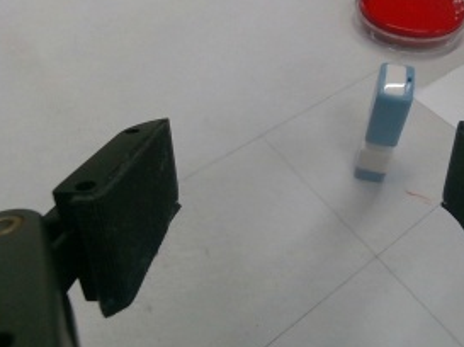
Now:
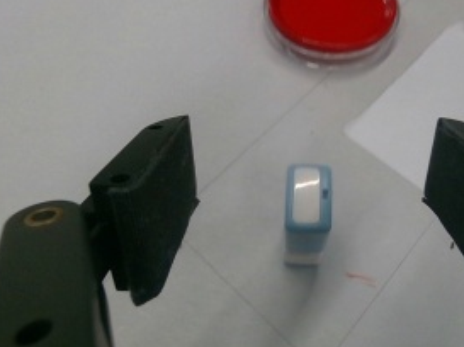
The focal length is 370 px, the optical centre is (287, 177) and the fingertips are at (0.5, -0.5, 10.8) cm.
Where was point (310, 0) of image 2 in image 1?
[394, 1]
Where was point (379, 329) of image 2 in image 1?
[432, 235]
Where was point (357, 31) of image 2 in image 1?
[431, 25]
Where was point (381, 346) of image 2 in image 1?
[433, 247]
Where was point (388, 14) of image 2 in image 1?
[457, 16]
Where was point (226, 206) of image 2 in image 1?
[311, 131]
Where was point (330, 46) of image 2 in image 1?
[407, 32]
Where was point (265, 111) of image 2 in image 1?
[348, 73]
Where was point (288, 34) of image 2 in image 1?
[373, 21]
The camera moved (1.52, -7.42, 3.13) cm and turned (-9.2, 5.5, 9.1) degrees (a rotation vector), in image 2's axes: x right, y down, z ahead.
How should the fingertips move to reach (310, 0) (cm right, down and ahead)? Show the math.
Same point in image 1: (394, 1)
Lens distortion: small
Without the rotation = (394, 1) rotated by (9.2, -5.5, -9.1) degrees = (329, -87)
Shift in y = -87 - 0 = -87 px
Pixels from centre = -87 - 177 = -264 px
Depth = (focal length * move down - pixels from centre * move ahead) / shift = (370 * (-7.42) - (-264) * 3.13) / (-87) = (-2745.4 - (-826.32)) / (-87) = -1919.08 / (-87) = 22.1 cm
Right of the camera = (x - centre x) * depth / focal length = (310 - 287) * 22.1 / 370 = 1.4 cm
Down from the camera = (y - centre y) * depth / focal length = (0 - 177) * 22.1 / 370 = -10.6 cm
From the fingertips = (right, down, depth) - fingertips = (1.4, -10.6, 22.1) - (0.5, -0.5, 10.8) = (0.9, -10.1, 11.3) cm
Would the fingertips close on that exact spot? no
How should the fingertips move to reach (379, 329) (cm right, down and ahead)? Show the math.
Same point in image 1: (432, 235)
Lens distortion: small
Without the rotation = (432, 235) rotated by (9.2, -5.5, -9.1) degrees = (394, 155)
Shift in y = 155 - 329 = -174 px
Pixels from centre = 155 - 177 = -22 px
Depth = (focal length * move down - pixels from centre * move ahead) / shift = (370 * (-7.42) - (-22) * 3.13) / (-174) = (-2745.4 - (-68.86)) / (-174) = -2676.54 / (-174) = 15.4 cm
Right of the camera = (x - centre x) * depth / focal length = (379 - 287) * 15.4 / 370 = 3.8 cm
Down from the camera = (y - centre y) * depth / focal length = (329 - 177) * 15.4 / 370 = 6.3 cm
From the fingertips = (right, down, depth) - fingertips = (3.8, 6.3, 15.4) - (0.5, -0.5, 10.8) = (3.3, 6.8, 4.6) cm
Would the fingertips close on that exact spot? no
